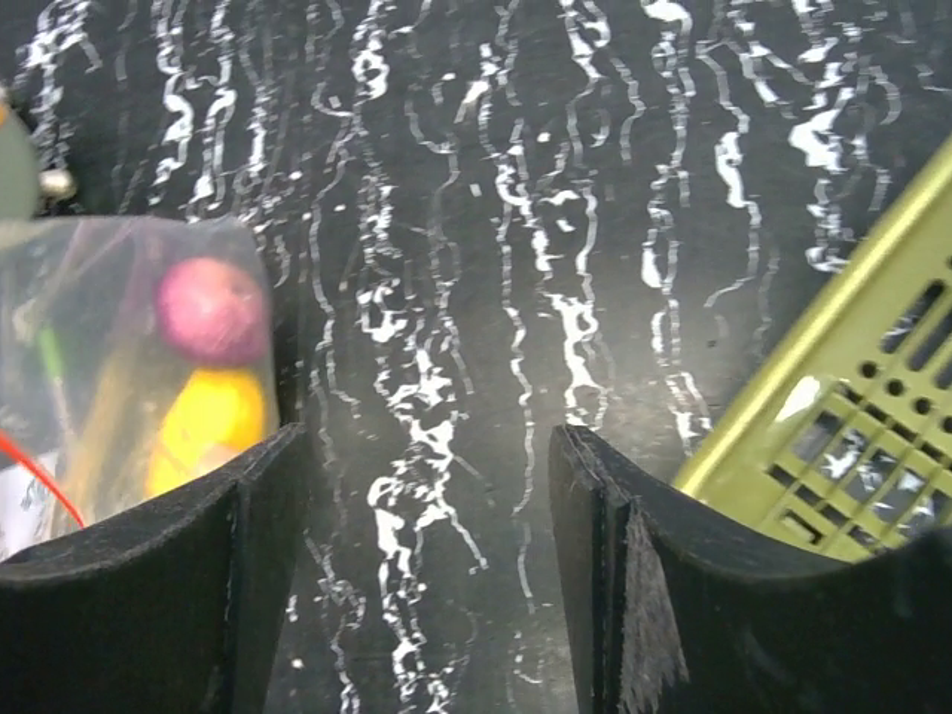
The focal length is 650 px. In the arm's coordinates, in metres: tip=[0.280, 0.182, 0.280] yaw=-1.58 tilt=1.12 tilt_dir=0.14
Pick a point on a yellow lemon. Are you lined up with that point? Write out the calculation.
Yellow lemon: pixel (216, 417)
Where the gripper would land if lowered straight down: (561, 480)
Error right in the picture ≈ -0.192 m
Error up in the picture ≈ 0.036 m
Picture right, in the arm's axes = (cos(yaw), sin(yaw)) = (cos(-1.58), sin(-1.58)) = (-0.009, -1.000)
Picture up, in the arm's axes = (-sin(yaw), cos(yaw)) = (1.000, -0.009)
Move = error right × picture right + error up × picture up = -0.192 × (-0.009, -1.000) + 0.036 × (1.000, -0.009) = (0.038, 0.192) m
Target = tip + move = (0.280, 0.182) + (0.038, 0.192) = (0.318, 0.374) m
Distance to move = √(0.038² + 0.192²) = 0.196 m
Lined up (within 0.02 m)? 0.196 ≥ 0.02, so no
